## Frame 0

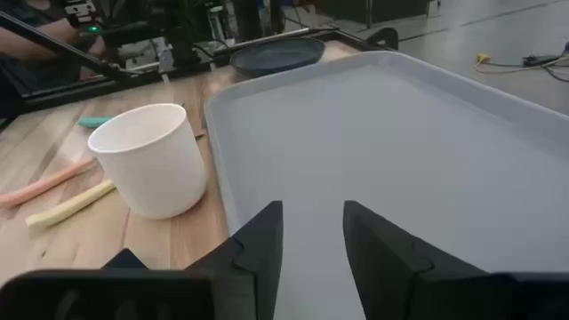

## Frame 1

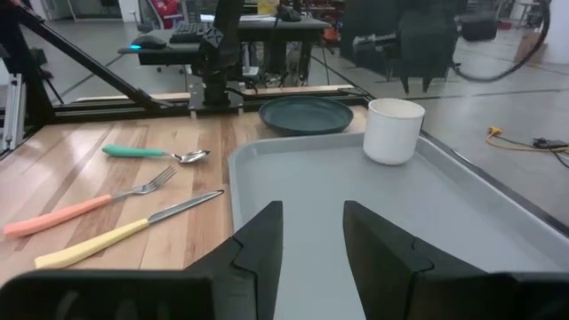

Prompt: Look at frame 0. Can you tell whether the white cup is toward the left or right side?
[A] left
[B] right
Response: A

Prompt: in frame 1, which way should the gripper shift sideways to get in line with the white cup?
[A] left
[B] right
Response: B

